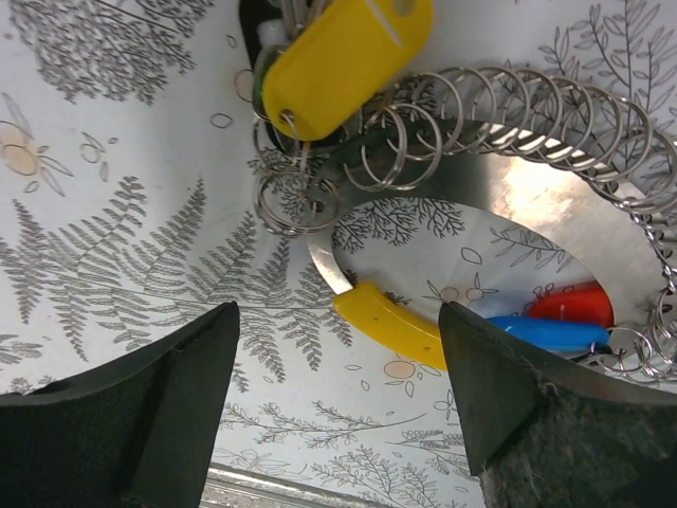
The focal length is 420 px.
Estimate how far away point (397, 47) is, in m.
0.10
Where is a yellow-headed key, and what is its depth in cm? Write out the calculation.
Location: (363, 41)
Endpoints: (313, 23), (378, 88)
Size in pixels = √((378 − 313)² + (88 − 23)²) = 92 px
Actual size ≈ 2.2 cm
Depth = focal length × actual size / size in pixels = 420 × 2.2 / 92 = 10.0 cm
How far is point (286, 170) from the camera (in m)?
0.13
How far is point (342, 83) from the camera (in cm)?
10.4
